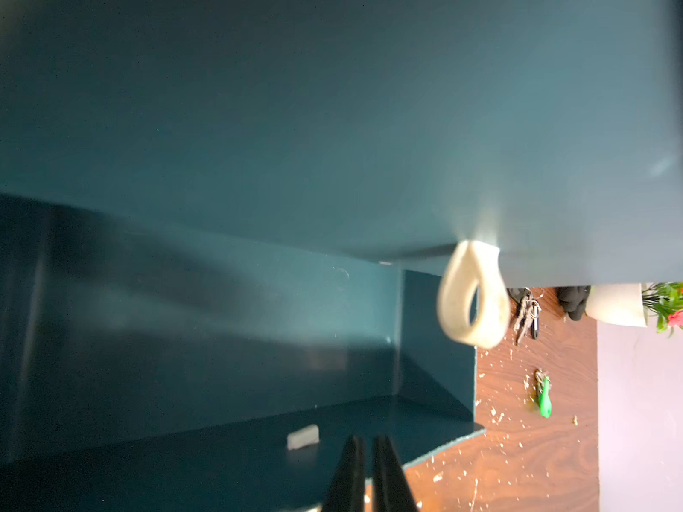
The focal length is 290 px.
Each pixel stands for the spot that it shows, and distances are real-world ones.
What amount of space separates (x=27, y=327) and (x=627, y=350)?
83.6cm

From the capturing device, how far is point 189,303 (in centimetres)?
13.3

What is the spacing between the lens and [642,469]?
472mm

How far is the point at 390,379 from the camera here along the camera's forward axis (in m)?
0.200

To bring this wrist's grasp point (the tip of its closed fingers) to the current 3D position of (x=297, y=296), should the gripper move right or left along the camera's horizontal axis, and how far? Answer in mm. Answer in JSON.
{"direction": "left", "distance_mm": 32}

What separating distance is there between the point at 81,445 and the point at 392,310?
0.549 ft

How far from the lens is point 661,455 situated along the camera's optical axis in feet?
1.507

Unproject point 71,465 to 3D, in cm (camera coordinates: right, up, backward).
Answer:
(-9.4, -6.9, -10.3)

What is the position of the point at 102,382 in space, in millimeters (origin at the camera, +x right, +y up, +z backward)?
(-89, -45, -112)

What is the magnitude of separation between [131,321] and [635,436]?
815mm

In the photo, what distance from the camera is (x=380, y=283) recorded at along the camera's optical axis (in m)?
0.201

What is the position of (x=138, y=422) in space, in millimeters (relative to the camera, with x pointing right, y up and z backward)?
(-81, -63, -118)

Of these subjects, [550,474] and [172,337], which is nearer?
[172,337]

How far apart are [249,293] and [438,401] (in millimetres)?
138

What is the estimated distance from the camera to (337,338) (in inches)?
6.95

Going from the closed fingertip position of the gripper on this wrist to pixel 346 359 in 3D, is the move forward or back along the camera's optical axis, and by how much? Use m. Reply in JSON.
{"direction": "forward", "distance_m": 0.088}

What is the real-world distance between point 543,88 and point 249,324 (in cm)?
14.2

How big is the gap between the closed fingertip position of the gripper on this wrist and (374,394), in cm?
10.5

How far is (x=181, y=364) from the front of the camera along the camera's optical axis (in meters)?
0.128

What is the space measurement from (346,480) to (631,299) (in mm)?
630

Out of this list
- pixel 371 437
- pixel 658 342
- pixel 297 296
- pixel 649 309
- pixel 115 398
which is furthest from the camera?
pixel 658 342

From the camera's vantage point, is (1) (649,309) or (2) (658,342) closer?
(1) (649,309)

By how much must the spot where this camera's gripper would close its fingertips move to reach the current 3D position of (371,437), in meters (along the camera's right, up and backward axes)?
(0.007, -0.028, -0.047)

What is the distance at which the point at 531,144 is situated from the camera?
0.134ft

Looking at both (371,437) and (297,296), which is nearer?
(371,437)

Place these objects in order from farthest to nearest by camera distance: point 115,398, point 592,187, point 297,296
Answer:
1. point 297,296
2. point 115,398
3. point 592,187

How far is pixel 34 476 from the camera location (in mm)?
97
